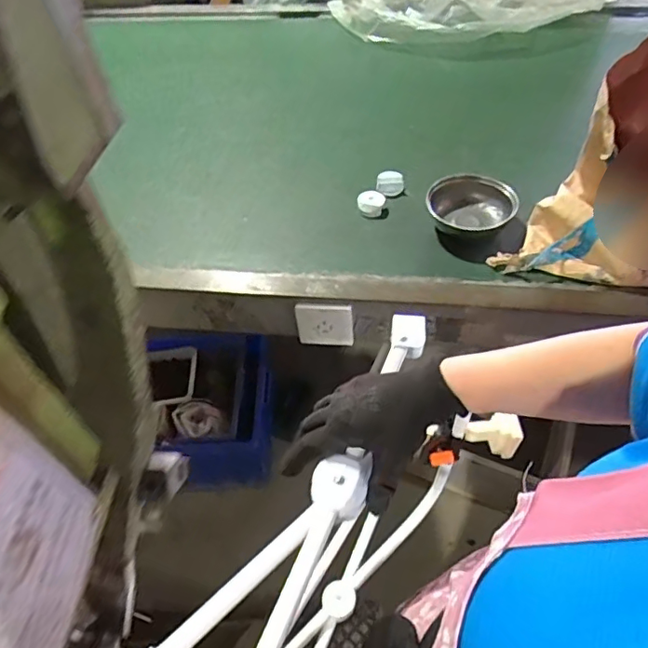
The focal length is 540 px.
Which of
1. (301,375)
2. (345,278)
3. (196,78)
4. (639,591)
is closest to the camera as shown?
(639,591)

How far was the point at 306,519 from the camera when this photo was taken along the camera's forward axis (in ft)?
1.52

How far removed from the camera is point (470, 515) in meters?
1.50

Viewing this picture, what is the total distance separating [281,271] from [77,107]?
2.258ft

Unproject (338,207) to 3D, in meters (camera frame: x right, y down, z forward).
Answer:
(0.025, -0.205, 0.947)

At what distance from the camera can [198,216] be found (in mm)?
994

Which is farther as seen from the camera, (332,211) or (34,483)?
(332,211)

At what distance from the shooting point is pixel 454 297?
794 millimetres

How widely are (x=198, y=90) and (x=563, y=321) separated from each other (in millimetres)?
971

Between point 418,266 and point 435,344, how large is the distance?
12.9 centimetres

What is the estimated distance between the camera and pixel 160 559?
4.798 ft

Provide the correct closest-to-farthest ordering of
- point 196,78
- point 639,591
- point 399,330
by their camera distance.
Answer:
point 639,591 → point 399,330 → point 196,78

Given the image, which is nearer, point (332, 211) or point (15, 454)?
point (15, 454)

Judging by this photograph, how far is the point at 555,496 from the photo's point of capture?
25.7 cm

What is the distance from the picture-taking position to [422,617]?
1.392 feet

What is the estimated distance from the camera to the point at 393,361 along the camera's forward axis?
0.56m

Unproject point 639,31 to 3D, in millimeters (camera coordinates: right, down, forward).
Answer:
(789, -733, 1352)

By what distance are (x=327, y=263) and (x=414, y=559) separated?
100.1cm

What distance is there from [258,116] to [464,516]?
3.820 ft

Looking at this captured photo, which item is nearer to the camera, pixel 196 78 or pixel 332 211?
pixel 332 211

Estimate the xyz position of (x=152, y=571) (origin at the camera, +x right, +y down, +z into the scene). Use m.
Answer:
(-0.458, 0.659, 1.439)

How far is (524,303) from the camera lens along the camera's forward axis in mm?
788

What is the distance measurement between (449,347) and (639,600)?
0.68 meters
